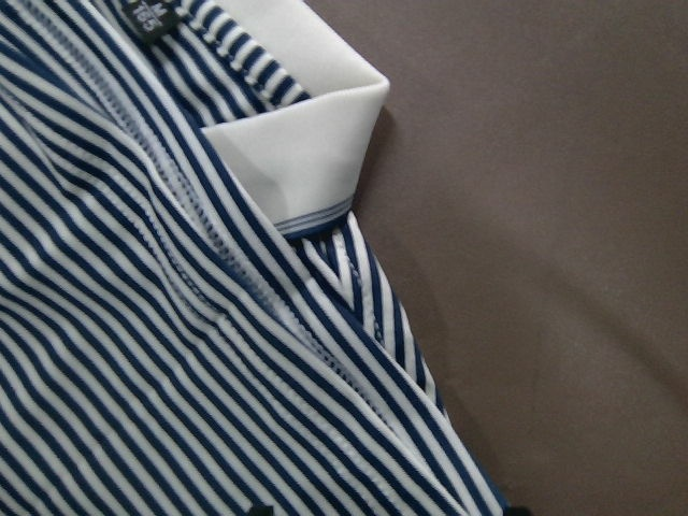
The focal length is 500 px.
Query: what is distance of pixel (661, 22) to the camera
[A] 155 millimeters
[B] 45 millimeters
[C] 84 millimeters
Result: A
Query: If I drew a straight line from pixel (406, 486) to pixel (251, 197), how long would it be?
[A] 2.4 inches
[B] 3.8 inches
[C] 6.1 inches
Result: B
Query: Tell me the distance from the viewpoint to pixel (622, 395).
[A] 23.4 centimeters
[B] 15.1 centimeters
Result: B
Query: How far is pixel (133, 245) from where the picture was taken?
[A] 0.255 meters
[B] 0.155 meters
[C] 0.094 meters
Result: B
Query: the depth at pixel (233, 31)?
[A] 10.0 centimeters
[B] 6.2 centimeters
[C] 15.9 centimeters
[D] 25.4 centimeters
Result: C
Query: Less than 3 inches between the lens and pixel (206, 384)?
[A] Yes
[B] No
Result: B
